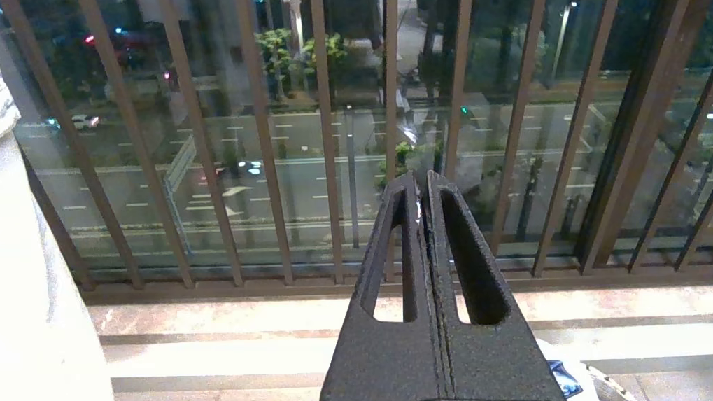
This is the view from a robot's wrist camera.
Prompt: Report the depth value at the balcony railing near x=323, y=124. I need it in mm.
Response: Roughly 890 mm.

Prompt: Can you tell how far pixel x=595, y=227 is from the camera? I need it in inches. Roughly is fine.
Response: Somewhere near 41 in.

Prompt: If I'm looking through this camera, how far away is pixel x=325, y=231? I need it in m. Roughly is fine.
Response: Somewhere near 1.08 m.

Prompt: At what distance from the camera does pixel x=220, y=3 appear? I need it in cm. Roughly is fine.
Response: It's about 75 cm away.

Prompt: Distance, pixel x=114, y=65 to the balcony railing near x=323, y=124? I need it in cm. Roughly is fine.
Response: It's about 37 cm.

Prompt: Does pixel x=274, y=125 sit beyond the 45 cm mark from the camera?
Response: yes

